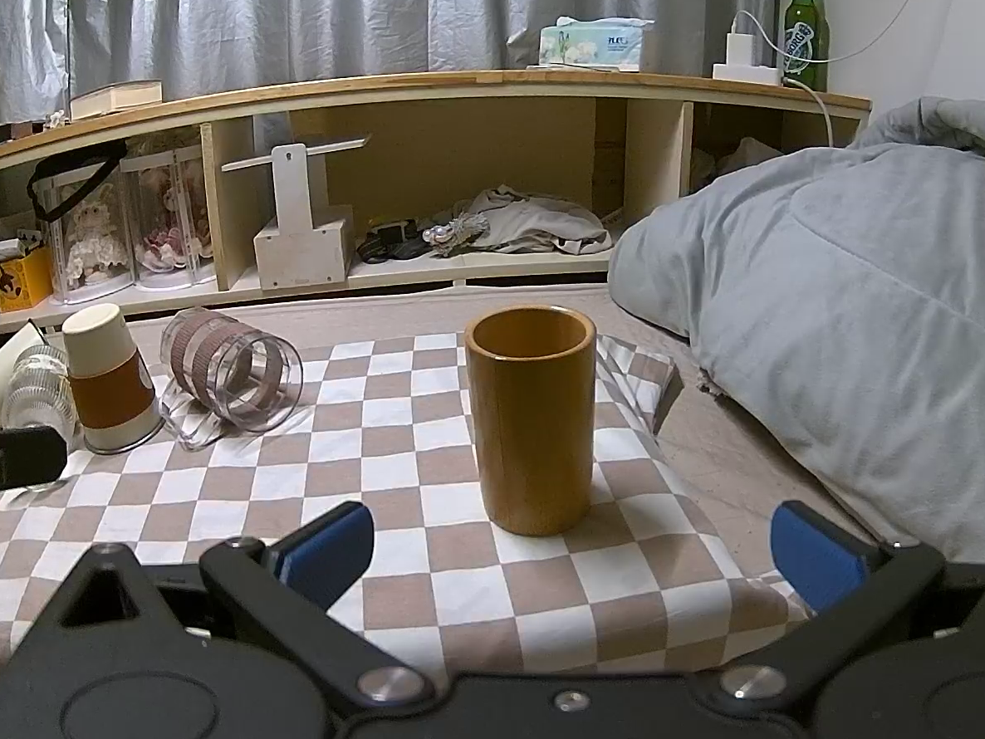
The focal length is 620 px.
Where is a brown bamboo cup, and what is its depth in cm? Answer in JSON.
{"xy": [532, 420], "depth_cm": 31.9}
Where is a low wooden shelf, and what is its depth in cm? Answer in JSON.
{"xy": [397, 88], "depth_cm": 74.7}
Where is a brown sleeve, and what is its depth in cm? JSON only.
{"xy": [105, 387], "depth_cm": 38.0}
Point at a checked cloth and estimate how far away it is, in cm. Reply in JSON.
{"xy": [397, 441], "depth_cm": 43.6}
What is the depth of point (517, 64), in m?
1.071
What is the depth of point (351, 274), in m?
0.849
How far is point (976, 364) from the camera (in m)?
0.372
